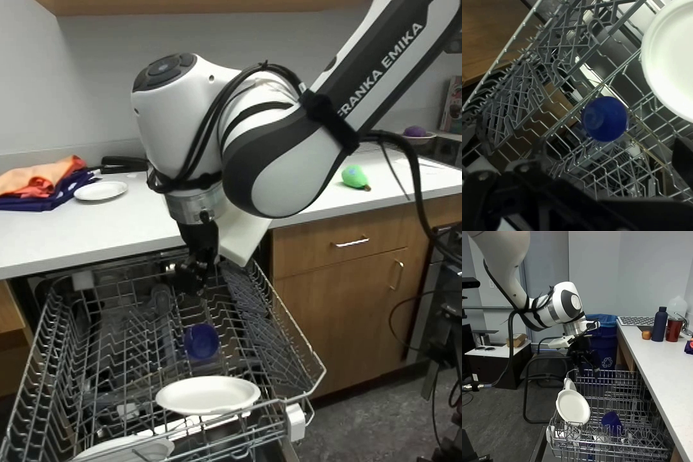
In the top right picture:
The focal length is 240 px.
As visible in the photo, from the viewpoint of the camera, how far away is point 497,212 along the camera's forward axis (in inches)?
4.23

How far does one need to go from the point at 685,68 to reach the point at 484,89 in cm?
30.9

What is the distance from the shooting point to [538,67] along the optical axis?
376 millimetres

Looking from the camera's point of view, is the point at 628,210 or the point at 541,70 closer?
the point at 628,210

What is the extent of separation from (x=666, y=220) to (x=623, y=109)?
0.320 metres

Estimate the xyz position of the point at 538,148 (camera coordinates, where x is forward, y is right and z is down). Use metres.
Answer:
(0.137, -0.023, 0.019)

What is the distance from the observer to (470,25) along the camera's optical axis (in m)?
0.590

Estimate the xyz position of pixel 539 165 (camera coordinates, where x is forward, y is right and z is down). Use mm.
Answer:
(124, -20, 26)

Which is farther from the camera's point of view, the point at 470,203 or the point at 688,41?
the point at 688,41

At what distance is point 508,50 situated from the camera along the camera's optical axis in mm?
330

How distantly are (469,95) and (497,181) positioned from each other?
40.8 cm

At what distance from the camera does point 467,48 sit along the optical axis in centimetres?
52.1

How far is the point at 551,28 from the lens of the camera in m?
0.349

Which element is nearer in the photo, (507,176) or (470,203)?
(470,203)

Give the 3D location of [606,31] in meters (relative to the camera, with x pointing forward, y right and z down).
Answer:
(0.314, 0.038, -0.111)

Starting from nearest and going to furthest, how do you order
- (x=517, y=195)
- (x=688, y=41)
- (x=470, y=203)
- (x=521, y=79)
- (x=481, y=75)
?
(x=470, y=203) < (x=517, y=195) < (x=688, y=41) < (x=521, y=79) < (x=481, y=75)

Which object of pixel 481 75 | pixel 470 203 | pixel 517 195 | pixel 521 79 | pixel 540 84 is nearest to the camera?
pixel 470 203

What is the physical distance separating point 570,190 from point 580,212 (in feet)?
0.041

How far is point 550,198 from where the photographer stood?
0.287 ft

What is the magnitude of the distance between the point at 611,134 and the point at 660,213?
32.0cm

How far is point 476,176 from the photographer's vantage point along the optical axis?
0.341 feet

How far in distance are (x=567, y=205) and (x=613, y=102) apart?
32.6 centimetres

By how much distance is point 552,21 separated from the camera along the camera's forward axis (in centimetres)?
34.6
